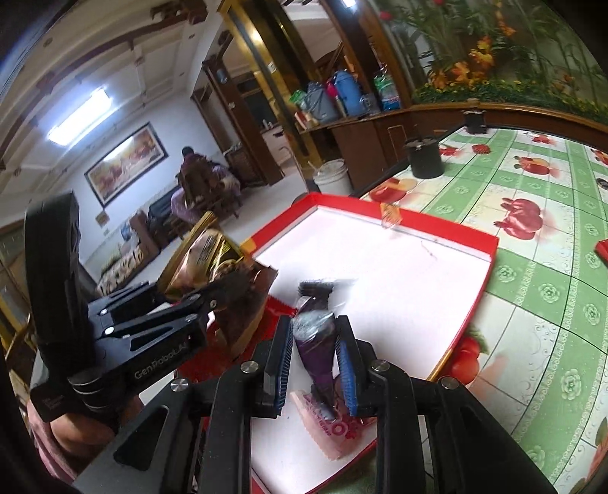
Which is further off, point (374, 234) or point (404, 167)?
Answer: point (404, 167)
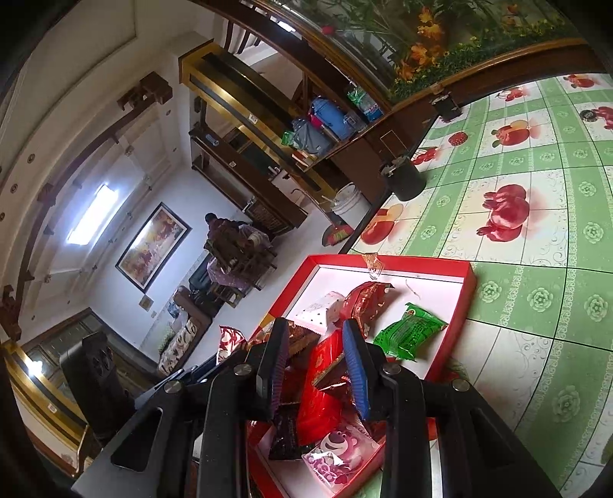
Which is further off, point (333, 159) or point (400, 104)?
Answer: point (333, 159)
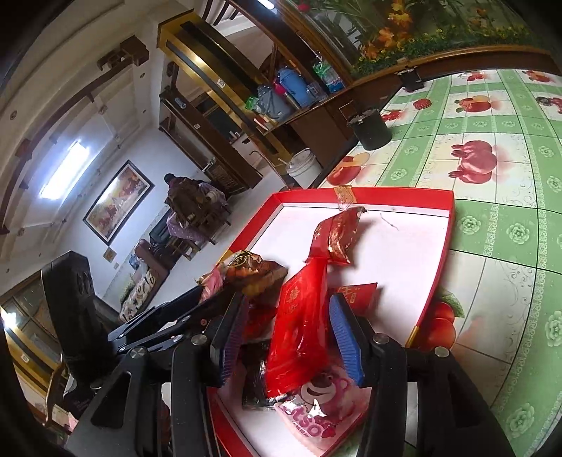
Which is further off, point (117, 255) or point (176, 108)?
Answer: point (117, 255)
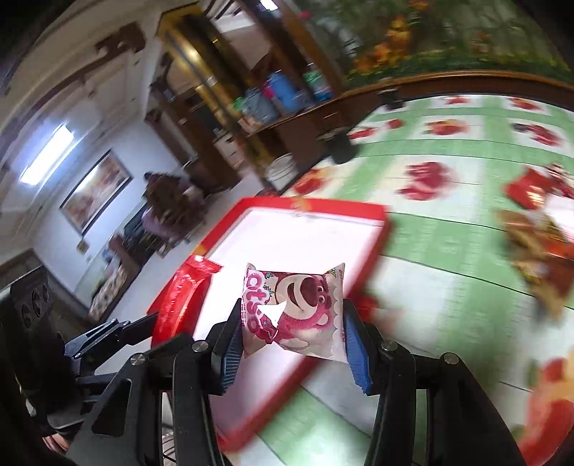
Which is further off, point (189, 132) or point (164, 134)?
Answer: point (164, 134)
